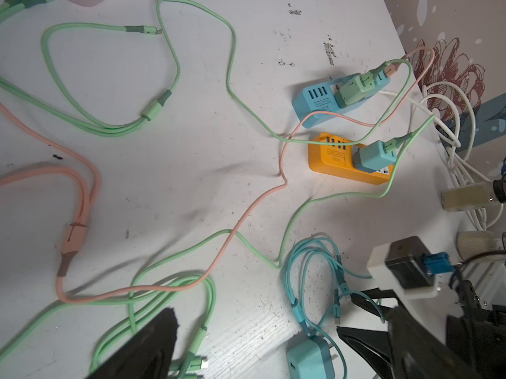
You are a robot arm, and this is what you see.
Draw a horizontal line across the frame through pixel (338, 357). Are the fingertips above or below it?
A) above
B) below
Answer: A
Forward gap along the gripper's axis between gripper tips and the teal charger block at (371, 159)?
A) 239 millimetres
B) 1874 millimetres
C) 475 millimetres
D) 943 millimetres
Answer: A
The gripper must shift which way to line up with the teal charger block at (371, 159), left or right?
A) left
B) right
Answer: B
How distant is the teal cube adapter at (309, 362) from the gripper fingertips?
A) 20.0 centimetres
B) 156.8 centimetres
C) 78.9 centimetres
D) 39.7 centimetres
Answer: A
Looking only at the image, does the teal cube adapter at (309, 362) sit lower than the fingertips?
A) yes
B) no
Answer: A
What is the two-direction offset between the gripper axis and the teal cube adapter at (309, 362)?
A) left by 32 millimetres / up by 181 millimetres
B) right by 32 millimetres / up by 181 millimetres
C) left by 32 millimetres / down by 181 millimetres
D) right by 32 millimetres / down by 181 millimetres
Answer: D
